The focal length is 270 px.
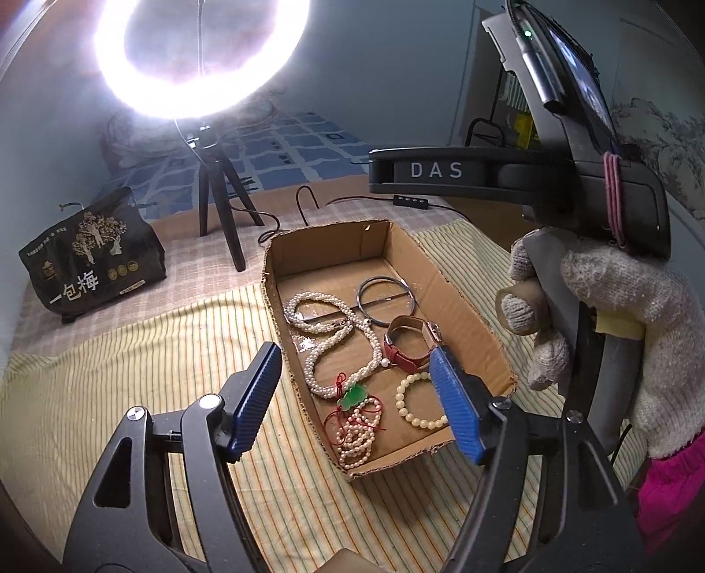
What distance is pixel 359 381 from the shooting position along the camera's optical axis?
0.247 meters

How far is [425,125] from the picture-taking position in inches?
69.52

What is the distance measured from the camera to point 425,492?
0.175 m

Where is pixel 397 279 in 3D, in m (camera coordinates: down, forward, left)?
(0.001, 0.353, -0.058)

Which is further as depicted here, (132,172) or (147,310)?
(132,172)

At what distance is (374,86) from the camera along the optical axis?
1.431 m

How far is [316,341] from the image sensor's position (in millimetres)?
280

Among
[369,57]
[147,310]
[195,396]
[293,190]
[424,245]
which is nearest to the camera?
[195,396]

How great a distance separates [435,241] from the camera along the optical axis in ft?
1.392

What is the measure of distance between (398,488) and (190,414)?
199mm

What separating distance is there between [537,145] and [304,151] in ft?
6.447

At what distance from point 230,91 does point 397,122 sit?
1.742 m

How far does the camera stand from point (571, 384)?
0.309 ft

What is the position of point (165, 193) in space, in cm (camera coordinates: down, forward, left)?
(-21.6, 54.9, 47.7)

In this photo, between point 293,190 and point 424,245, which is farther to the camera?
point 293,190

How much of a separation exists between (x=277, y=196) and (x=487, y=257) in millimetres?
408

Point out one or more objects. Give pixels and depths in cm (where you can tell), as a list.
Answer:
- cream bead bracelet (418, 407)
- thin round metal bangle (386, 301)
- yellow striped ribbed cloth (132, 353): 23.8 cm
- red leather-strap watch (412, 348): 28.1 cm
- green carved pendant (352, 396): 22.9 cm
- open corrugated cardboard box (467, 308): 25.5 cm

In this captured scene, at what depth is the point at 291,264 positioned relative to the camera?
33.7cm
